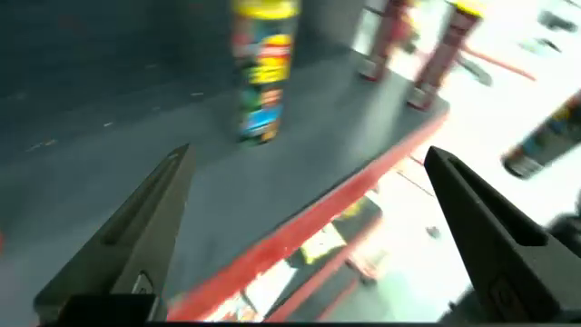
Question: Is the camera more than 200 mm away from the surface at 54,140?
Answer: yes

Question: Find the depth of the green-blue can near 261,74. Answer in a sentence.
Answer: It's 385 mm away.

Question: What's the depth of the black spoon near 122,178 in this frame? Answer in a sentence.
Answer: I can't see the black spoon here.

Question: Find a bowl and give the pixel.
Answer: No bowl in view, so I can't say.

